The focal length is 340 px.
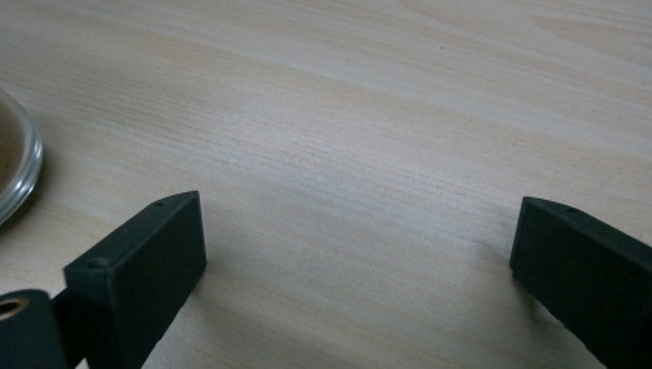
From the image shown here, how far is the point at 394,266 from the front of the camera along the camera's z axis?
0.423 ft

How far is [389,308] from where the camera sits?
0.12 meters

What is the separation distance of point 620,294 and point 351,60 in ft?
0.51

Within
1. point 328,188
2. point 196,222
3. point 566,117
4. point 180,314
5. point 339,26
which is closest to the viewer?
point 196,222

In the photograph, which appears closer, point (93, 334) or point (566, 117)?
point (93, 334)

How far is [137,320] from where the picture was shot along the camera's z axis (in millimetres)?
64

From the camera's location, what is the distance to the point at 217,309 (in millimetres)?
120

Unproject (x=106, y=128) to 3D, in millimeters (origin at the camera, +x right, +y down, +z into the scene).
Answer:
(-105, -27, 160)

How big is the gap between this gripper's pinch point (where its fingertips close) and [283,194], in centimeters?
4.1

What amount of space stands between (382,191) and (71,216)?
13.0 cm

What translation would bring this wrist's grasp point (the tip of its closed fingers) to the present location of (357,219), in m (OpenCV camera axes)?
(0.004, 0.008, 0.026)

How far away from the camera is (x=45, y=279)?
125 mm

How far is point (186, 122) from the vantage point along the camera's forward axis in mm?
162

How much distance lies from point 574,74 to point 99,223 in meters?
0.25

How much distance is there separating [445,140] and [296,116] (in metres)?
0.07

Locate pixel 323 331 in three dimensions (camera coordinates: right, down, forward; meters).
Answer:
(-0.001, 0.052, 0.117)

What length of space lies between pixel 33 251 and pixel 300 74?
0.462 ft

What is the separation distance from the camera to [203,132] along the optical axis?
0.16 meters

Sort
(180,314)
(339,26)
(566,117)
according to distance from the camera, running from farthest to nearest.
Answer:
1. (339,26)
2. (566,117)
3. (180,314)

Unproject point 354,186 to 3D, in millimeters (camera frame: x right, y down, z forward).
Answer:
(13, 1, 146)

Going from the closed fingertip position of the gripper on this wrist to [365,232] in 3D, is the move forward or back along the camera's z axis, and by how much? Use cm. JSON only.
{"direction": "forward", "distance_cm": 2.3}

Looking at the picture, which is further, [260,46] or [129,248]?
[260,46]

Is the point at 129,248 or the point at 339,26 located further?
the point at 339,26

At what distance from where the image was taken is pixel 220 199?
14.2cm

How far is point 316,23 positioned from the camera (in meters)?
0.20

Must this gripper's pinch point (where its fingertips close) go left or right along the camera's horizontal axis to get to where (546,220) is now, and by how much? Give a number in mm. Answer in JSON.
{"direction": "right", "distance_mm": 47}
